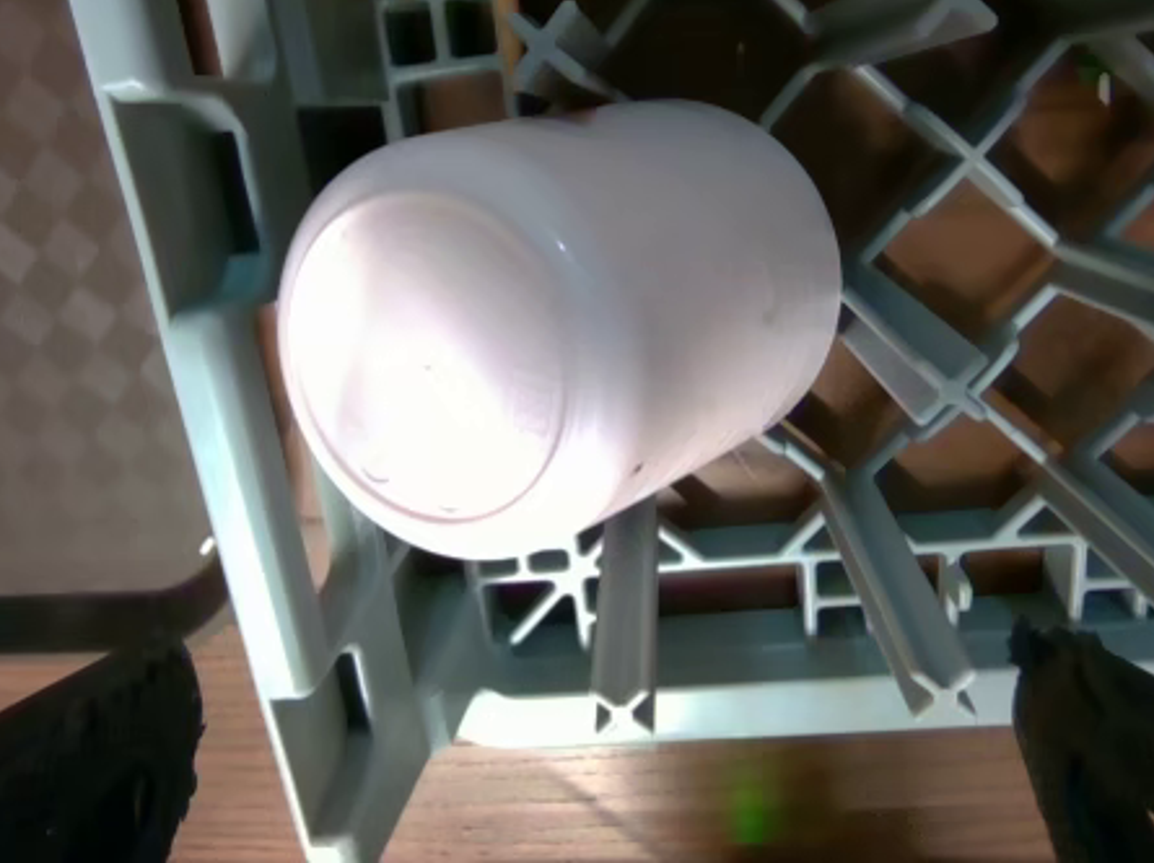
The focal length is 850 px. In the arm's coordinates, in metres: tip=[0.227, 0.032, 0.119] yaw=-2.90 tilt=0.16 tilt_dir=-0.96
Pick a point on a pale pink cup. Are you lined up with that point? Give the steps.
Pale pink cup: pixel (558, 320)
Going straight down, the gripper lands at: (619, 385)
Offset right in the picture ≈ -0.004 m
Offset up in the picture ≈ 0.041 m
Picture right, in the arm's axes = (cos(yaw), sin(yaw)) = (cos(-2.90), sin(-2.90)) = (-0.971, -0.239)
Picture up, in the arm's axes = (-sin(yaw), cos(yaw)) = (0.239, -0.971)
Move = offset right · picture right + offset up · picture up = -0.004 · (-0.971, -0.239) + 0.041 · (0.239, -0.971) = (0.014, -0.039) m
New position = tip + move = (0.227, 0.032) + (0.014, -0.039) = (0.241, -0.007) m
Length of the move = √(0.014² + (-0.039)²) = 0.041 m
Lined up (within 0.02 m)? 0.041 ≥ 0.02, so no
